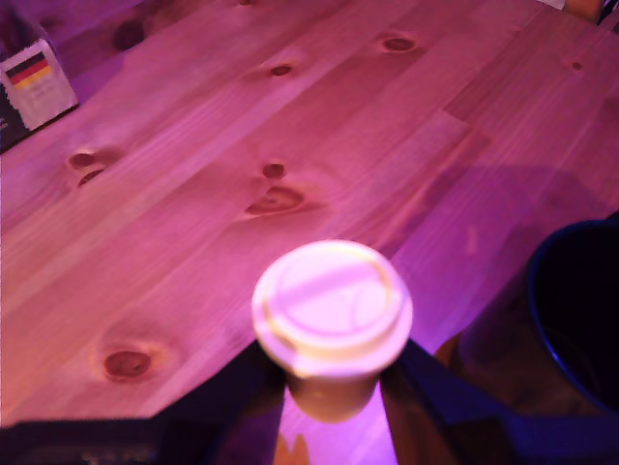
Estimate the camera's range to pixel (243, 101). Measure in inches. Estimated at 13.3 inches.
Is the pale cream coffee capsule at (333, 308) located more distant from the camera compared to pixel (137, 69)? Nope
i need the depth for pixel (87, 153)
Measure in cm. It's roughly 30.4 centimeters from the lens.
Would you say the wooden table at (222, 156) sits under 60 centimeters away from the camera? Yep
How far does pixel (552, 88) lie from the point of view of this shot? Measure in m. I'd say 0.363 meters.
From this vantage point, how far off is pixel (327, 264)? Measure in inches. I'd say 3.7 inches.
